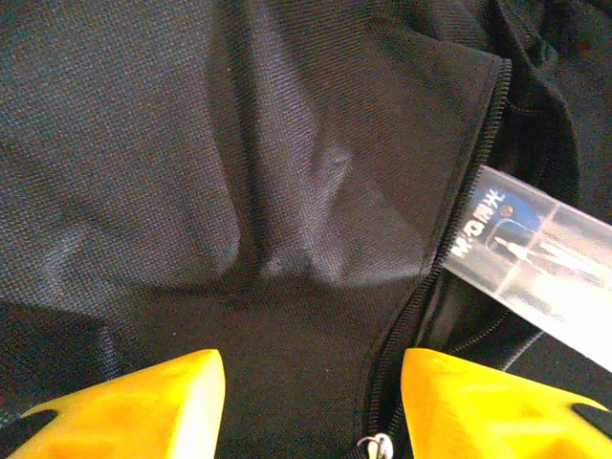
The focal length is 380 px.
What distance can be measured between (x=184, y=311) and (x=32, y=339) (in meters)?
0.041

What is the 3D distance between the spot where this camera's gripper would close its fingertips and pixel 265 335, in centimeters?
4.1

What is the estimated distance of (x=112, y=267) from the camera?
11.4cm

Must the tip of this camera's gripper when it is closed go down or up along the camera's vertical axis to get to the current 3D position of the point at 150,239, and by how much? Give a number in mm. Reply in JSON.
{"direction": "up", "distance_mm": 31}

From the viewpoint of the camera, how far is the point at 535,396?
0.067 metres

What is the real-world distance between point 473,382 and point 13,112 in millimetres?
127

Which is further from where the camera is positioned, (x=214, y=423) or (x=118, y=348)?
(x=118, y=348)

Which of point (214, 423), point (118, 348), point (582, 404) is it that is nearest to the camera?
point (582, 404)

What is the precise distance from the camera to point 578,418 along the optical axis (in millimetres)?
60

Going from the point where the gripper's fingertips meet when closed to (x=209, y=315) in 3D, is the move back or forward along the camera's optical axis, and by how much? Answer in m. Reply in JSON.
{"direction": "forward", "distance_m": 0.033}

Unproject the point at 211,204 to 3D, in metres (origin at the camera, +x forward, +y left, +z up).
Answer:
(0.119, 0.030, 0.007)

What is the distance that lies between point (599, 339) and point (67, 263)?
0.569ft

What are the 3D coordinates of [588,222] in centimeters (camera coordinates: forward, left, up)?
(12.8, -9.7, 0.2)

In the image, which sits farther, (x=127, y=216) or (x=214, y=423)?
(x=127, y=216)

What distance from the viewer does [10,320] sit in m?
0.100

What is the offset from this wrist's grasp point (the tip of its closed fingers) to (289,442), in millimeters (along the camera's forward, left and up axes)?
(33, 8, -38)

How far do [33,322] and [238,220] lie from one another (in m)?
0.064

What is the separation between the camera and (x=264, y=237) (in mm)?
126

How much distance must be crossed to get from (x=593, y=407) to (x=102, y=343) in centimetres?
11.9

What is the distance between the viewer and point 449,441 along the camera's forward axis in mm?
65

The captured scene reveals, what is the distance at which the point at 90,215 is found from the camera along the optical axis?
0.109 m

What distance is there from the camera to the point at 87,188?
0.105m

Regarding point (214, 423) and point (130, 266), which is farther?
point (130, 266)

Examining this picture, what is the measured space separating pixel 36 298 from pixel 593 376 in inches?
9.26

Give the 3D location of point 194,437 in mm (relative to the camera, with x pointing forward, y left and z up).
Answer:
(73, 22, -41)

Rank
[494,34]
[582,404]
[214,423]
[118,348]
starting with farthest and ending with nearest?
1. [494,34]
2. [118,348]
3. [214,423]
4. [582,404]

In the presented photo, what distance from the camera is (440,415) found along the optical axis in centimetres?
6.9
